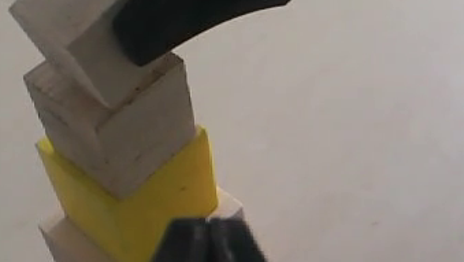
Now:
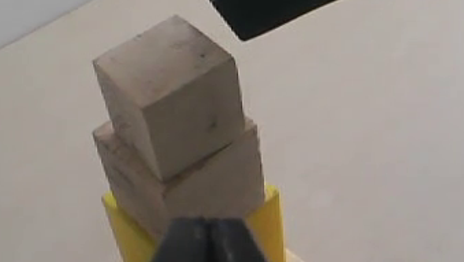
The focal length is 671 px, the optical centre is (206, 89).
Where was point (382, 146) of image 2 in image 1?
[315, 92]
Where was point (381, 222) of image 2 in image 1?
[314, 163]
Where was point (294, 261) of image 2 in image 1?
[226, 198]
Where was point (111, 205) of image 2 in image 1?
[47, 150]
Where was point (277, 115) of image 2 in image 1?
[214, 68]
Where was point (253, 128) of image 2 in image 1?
[180, 62]
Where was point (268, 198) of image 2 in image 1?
[197, 135]
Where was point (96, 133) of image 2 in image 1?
[27, 77]
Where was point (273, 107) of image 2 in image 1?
[210, 60]
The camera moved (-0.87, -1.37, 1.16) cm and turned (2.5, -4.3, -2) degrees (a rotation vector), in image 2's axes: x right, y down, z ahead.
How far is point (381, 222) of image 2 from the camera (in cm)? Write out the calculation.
In image 1: (314, 163)
Lens distortion: small
With the camera's turn undone = (314, 163) rotated by (-2.5, 4.3, 2) degrees = (364, 199)
Parallax in y = 199 − 222 = -23 px
Pixels from centre = 199 − 89 = 110 px
Depth = (focal length × move down − pixels from centre × move ahead) / parallax = (671 × (-1.37) − 110 × 1.16) / (-23) = (-919.27 − 127.6) / (-23) = -1046.87 / (-23) = 45.5 cm
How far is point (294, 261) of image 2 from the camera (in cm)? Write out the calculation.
In image 1: (226, 198)
Lens distortion: small
With the camera's turn undone = (226, 198) rotated by (-2.5, 4.3, 2) degrees = (273, 230)
Parallax in y = 230 − 261 = -31 px
Pixels from centre = 230 − 89 = 141 px
Depth = (focal length × move down − pixels from centre × move ahead) / parallax = (671 × (-1.37) − 141 × 1.16) / (-31) = (-919.27 − 163.56) / (-31) = -1082.83 / (-31) = 34.9 cm
